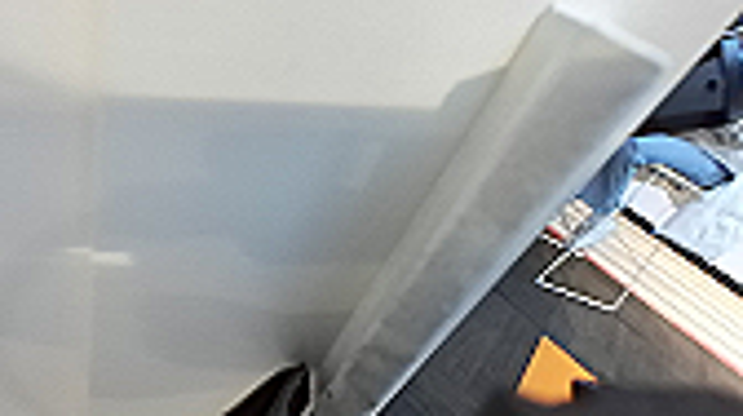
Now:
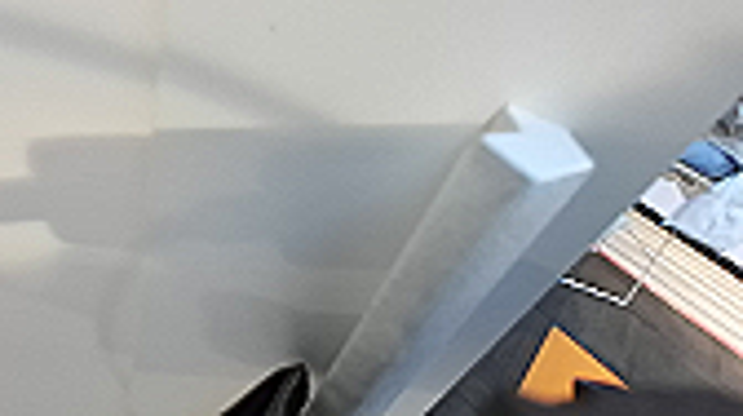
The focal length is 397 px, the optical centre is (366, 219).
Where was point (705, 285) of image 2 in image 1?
[694, 294]
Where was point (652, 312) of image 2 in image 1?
[641, 320]
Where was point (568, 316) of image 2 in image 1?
[559, 325]
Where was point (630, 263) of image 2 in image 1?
[621, 272]
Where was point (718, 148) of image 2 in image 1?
[711, 156]
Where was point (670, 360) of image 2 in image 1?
[658, 370]
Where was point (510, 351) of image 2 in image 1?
[501, 364]
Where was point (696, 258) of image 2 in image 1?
[686, 267]
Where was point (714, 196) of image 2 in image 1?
[705, 205]
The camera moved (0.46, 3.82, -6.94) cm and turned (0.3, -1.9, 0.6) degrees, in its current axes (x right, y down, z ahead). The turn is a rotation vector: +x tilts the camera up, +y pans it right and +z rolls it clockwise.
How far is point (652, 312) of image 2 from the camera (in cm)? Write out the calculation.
In image 1: (641, 320)
Lens distortion: small
Without the rotation = (641, 320) rotated by (-0.3, 1.9, -0.6) degrees = (662, 322)
Shift in x = 662 - 652 = 10 px
Pixels from centre = 662 - 366 = 296 px
Depth = (focal length * move right - pixels from centre * move ahead) / shift = (397 * 0.46 - 296 * (-6.94)) / 10 = (182.62 - (-2054.24)) / 10 = 2236.86 / 10 = 223.7 cm
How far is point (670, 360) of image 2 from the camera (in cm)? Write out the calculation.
In image 1: (658, 370)
Lens distortion: small
Without the rotation = (658, 370) rotated by (-0.3, 1.9, -0.6) degrees = (681, 373)
Shift in y = 373 - 360 = 13 px
Pixels from centre = 373 - 219 = 154 px
Depth = (focal length * move down - pixels from centre * move ahead) / shift = (397 * 3.82 - 154 * (-6.94)) / 13 = (1516.54 - (-1068.76)) / 13 = 2585.3 / 13 = 198.9 cm
